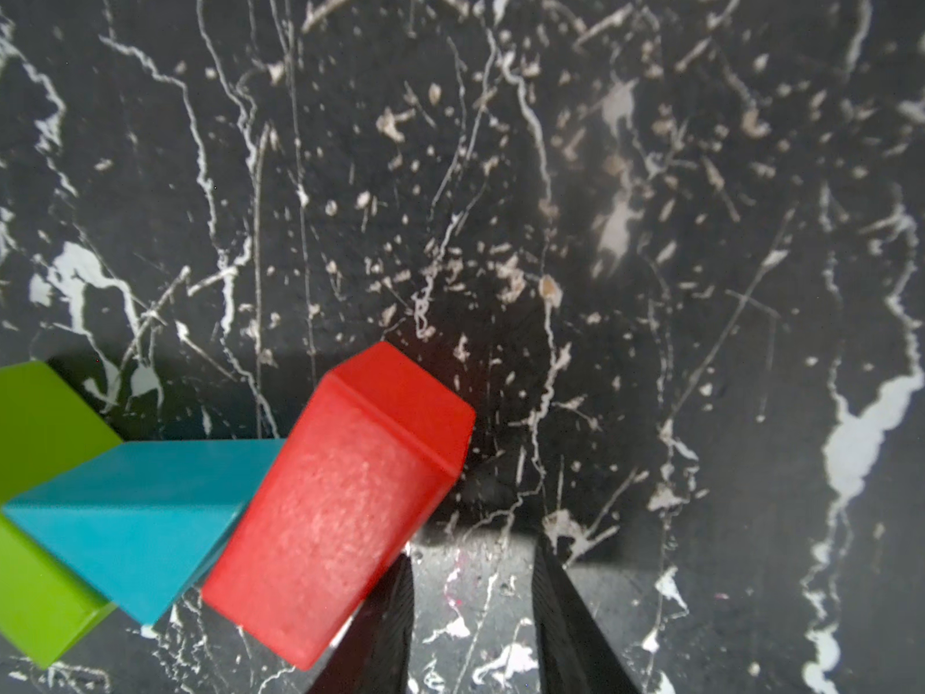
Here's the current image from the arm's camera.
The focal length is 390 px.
Should the end effector go left or right so it's aligned with the green block at 18,429?
=> left
Lateral offset, tool tip to the red block at 365,471 (m)? Digits only. Count left as positive.
=> 0.025
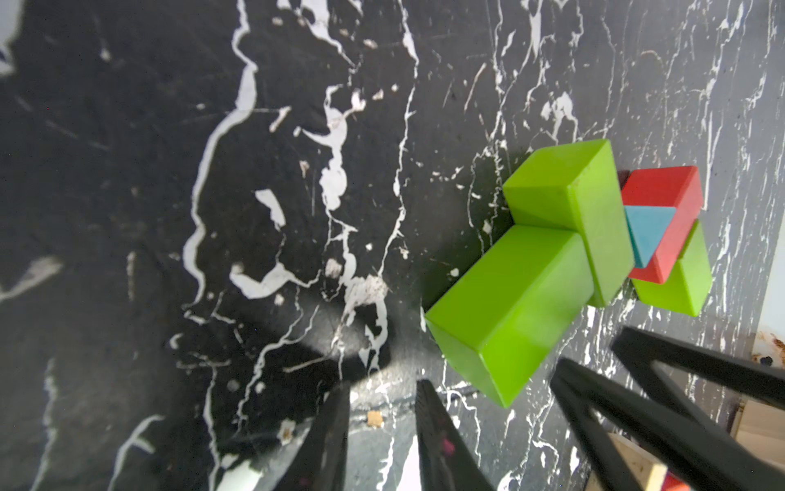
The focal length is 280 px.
Should the end effector go left or right so it's aligned with the green block at 503,316?
=> right
Lateral offset, tool tip to the teal triangle (m)? Digits only. Count left as positive.
=> -0.120
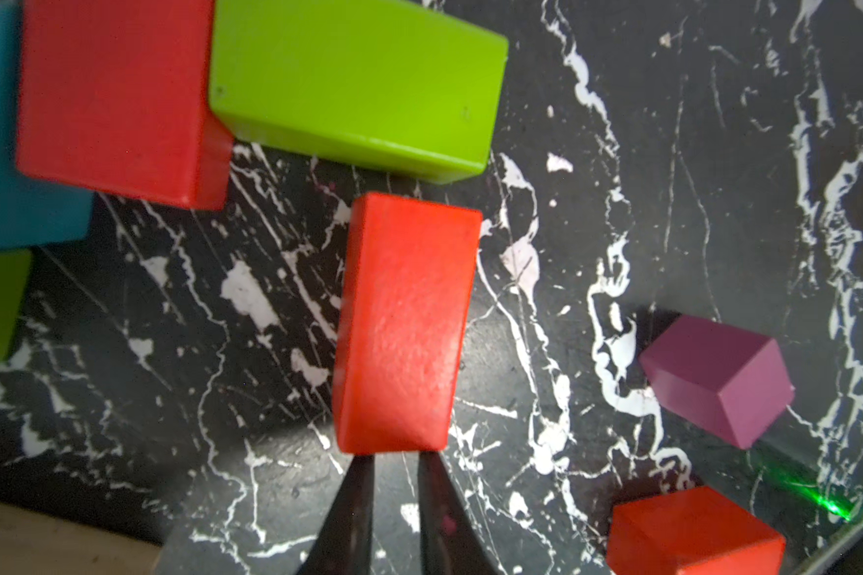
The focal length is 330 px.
Should the end effector go left or right so it's aligned with the green bar at 348,75?
=> left
Lateral offset, tool tip to the orange block at 685,533 (m)? Digits only. Count left as positive.
=> -0.118
